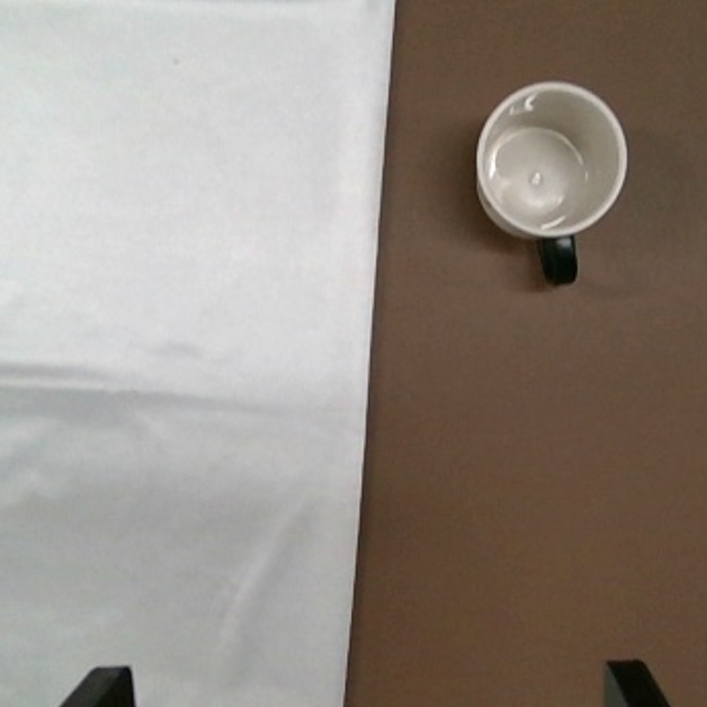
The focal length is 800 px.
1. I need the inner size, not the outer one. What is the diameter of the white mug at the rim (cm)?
about 8.7 cm
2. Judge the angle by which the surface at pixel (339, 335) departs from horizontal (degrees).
about 1 deg
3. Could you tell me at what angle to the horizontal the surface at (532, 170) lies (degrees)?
about 2 deg
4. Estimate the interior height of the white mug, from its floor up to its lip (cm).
about 7.6 cm
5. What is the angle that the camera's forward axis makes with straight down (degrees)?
about 7 deg
